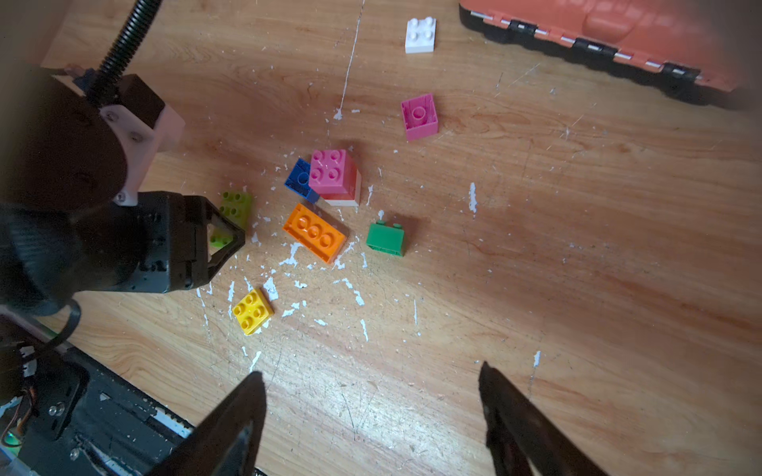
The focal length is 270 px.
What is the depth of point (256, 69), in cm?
34.9
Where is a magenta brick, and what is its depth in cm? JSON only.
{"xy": [420, 116], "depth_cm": 27.3}
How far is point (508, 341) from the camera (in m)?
0.230
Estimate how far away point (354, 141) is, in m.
0.299
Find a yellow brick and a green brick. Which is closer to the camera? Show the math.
Yellow brick: pixel (252, 309), depth: about 27.4 cm
Green brick: pixel (385, 241), depth: about 23.6 cm
Depths: 23.6 < 27.4
Closer: green brick
